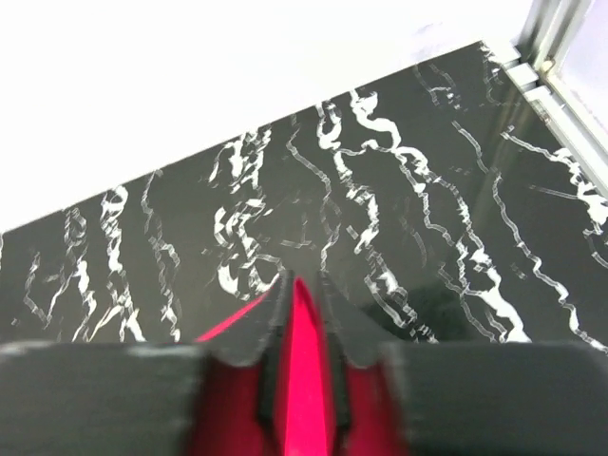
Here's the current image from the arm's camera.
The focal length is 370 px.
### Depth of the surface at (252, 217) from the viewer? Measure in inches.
12.5

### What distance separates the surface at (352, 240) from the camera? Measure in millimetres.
289

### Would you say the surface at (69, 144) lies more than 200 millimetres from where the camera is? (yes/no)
yes

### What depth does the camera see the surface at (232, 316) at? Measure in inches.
11.3

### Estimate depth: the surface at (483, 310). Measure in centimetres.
24.9

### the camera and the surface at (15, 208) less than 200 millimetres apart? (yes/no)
no

